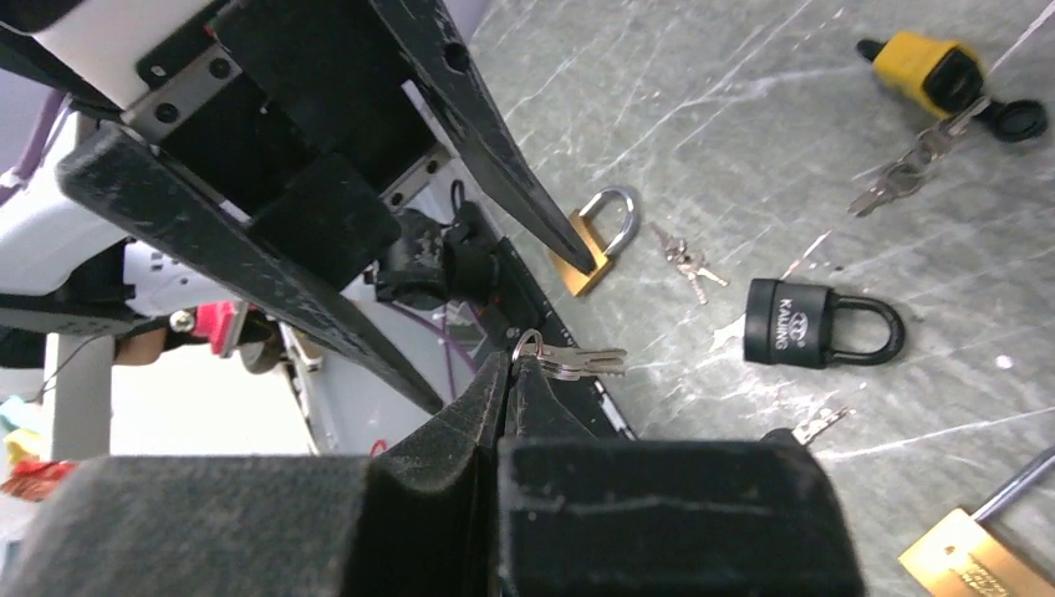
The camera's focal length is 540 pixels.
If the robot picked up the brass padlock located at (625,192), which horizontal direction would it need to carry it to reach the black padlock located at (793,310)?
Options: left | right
right

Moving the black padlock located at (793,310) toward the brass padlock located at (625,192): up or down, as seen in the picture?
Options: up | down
up

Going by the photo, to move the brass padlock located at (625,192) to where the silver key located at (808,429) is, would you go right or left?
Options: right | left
right

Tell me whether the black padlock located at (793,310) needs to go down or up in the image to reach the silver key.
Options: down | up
down

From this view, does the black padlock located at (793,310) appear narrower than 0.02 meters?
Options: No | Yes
No

